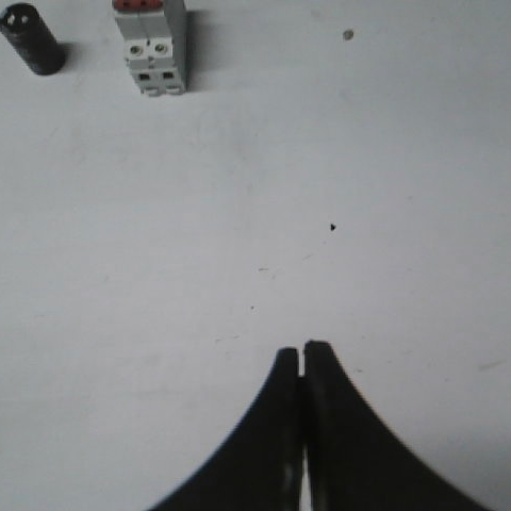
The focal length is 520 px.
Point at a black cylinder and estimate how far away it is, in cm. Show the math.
Pixel: (21, 26)
Opposite edges: (17, 51), (46, 27)
Span in the image = √((46 - 17)² + (51 - 27)²) = 38 px
True span ≈ 2.8 cm
Distance from the camera = focal length · true span / span in the image = 520 · 2.8 / 38 = 38.3 cm
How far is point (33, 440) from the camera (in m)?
0.33
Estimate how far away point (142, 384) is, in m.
0.34
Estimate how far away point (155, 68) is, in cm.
38.7
